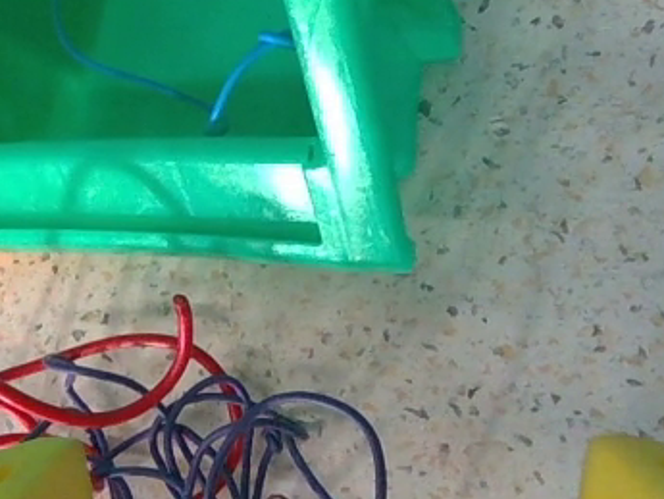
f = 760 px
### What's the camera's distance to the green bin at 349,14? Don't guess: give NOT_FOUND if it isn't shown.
0.111 m

